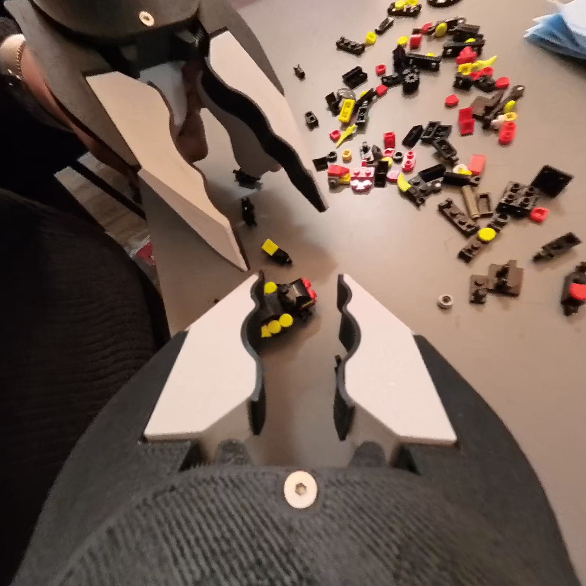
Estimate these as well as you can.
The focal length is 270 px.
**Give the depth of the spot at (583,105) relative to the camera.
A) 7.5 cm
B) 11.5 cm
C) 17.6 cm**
C) 17.6 cm

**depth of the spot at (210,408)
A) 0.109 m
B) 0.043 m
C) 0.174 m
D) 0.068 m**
D) 0.068 m

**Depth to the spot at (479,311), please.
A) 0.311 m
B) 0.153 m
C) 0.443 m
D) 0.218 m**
B) 0.153 m

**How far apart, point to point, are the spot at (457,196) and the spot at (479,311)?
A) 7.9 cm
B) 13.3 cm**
A) 7.9 cm

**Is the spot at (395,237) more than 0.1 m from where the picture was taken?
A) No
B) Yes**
B) Yes

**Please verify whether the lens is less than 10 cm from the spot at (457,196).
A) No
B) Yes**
A) No

